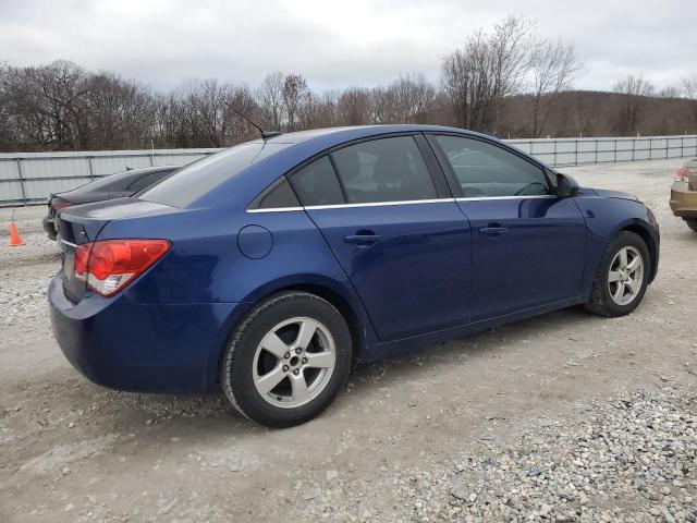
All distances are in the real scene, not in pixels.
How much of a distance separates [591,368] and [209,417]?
238cm

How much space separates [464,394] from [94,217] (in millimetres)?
2236

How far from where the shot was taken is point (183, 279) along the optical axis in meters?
2.54

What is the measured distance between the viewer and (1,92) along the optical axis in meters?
45.4

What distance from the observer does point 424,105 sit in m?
54.1

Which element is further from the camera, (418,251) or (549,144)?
(549,144)

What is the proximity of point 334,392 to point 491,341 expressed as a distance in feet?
5.05

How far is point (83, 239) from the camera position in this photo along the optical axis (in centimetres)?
265

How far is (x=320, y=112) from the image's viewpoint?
46125mm

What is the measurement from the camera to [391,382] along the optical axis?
3420 mm

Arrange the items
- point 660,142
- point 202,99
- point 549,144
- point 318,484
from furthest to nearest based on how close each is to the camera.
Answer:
1. point 202,99
2. point 660,142
3. point 549,144
4. point 318,484

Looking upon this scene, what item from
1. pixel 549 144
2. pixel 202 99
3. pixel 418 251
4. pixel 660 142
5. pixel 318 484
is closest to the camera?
pixel 318 484

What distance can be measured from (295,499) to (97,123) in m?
51.2

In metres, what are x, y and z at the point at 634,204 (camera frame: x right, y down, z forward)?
(2.34, -0.47, 4.50)

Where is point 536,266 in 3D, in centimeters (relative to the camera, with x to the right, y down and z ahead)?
(129, 3, 377)

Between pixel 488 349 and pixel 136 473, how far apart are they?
7.93 feet

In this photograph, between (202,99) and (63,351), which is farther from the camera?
(202,99)

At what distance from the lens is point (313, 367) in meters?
2.91

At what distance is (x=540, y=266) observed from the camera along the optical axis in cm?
380

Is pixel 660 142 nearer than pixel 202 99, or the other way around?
pixel 660 142

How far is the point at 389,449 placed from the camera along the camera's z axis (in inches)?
105

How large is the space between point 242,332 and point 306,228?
63 cm

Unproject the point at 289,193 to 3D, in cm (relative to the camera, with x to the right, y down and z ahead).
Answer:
(-31, -36, 291)
